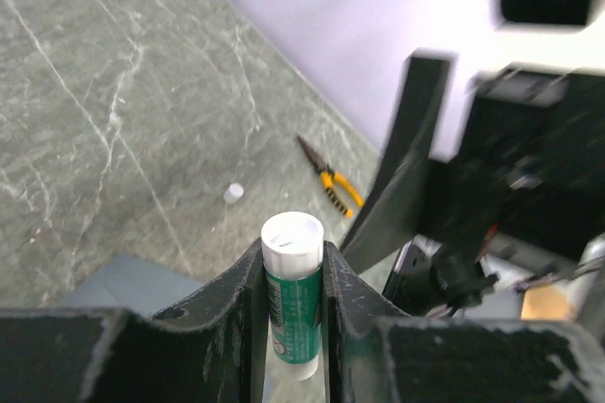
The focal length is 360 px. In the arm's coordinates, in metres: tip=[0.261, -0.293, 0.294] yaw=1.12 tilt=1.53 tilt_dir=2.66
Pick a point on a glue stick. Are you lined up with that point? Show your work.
Glue stick: at (292, 231)
Going straight down, the gripper lands at: (148, 368)
Error right in the image ≈ -0.018 m, ignoring height (the point only appears right of the landing spot because of the viewpoint)
Error up in the image ≈ -0.013 m, ignoring height (the point only appears above the landing spot because of the viewpoint)
Image right, in the arm's axes = (cos(yaw), sin(yaw)) = (cos(1.12), sin(1.12)) = (0.436, 0.900)
Image up, in the arm's axes = (-sin(yaw), cos(yaw)) = (-0.900, 0.436)
Move = error right × image right + error up × image up = -0.018 × (0.436, 0.900) + (-0.013) × (-0.900, 0.436) = (0.004, -0.022) m
New position = tip + move = (0.261, -0.293) + (0.004, -0.022) = (0.265, -0.315) m
Length of the move = √(0.004² + (-0.022)²) = 0.022 m
Lined up (within 0.02 m)? 0.022 ≥ 0.02, so no
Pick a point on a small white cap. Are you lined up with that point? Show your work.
Small white cap: at (234, 193)
Going straight down, the gripper lands at: (148, 368)
Error right in the image ≈ 0.046 m
Error up in the image ≈ 0.215 m
Image right, in the arm's axes = (cos(yaw), sin(yaw)) = (cos(1.12), sin(1.12)) = (0.436, 0.900)
Image up, in the arm's axes = (-sin(yaw), cos(yaw)) = (-0.900, 0.436)
Move = error right × image right + error up × image up = 0.046 × (0.436, 0.900) + 0.215 × (-0.900, 0.436) = (-0.173, 0.135) m
New position = tip + move = (0.261, -0.293) + (-0.173, 0.135) = (0.088, -0.158) m
Length of the move = √((-0.173)² + 0.135²) = 0.219 m
Lined up (within 0.02 m)? 0.219 ≥ 0.02, so no
